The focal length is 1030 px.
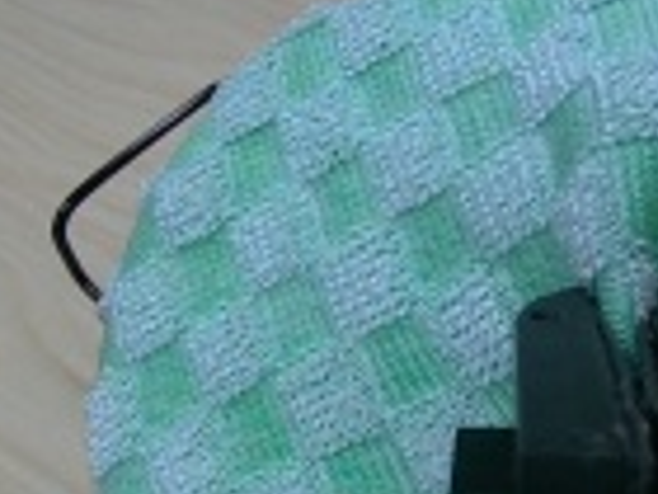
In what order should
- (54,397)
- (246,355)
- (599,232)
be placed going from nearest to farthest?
(599,232) < (246,355) < (54,397)

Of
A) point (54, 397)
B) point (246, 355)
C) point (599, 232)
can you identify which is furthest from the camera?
point (54, 397)

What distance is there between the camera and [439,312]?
0.397 feet

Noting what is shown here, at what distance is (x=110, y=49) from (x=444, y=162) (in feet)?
0.97

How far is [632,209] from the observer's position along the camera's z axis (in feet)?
0.34

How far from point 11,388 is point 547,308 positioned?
24.0 cm

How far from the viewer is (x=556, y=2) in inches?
5.08

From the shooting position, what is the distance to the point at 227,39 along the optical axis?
0.39 m

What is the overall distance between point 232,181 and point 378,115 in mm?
27

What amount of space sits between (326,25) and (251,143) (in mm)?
22

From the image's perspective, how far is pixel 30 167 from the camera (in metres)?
0.37

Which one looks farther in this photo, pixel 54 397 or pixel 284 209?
pixel 54 397

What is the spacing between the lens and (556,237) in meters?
0.11

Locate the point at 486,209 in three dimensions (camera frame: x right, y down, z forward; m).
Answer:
(0.019, -0.004, 0.120)

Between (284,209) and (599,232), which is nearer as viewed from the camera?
(599,232)

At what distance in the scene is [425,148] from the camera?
132mm

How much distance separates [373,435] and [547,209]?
1.33 inches

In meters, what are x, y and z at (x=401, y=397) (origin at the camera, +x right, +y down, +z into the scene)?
(0.009, 0.018, 0.121)

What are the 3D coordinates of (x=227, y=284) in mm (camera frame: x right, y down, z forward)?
(-13, 5, 150)

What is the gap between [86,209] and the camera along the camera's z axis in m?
0.35

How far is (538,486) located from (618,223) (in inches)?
1.57

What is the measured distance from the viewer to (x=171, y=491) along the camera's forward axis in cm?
14.4
